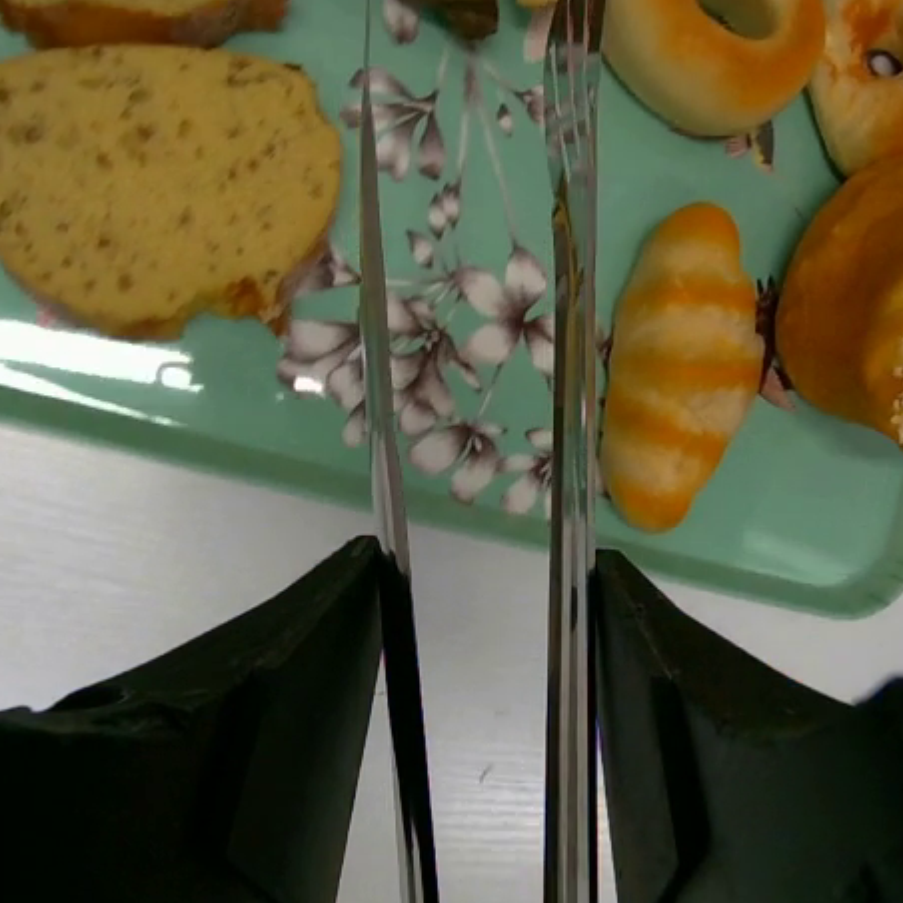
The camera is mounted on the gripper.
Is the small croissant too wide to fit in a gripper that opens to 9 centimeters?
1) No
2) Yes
1
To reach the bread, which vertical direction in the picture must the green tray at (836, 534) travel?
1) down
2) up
2
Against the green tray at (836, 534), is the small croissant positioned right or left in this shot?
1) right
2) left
2
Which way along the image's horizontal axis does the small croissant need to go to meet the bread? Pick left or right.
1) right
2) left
2
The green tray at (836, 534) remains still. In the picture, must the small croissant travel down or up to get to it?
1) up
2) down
2
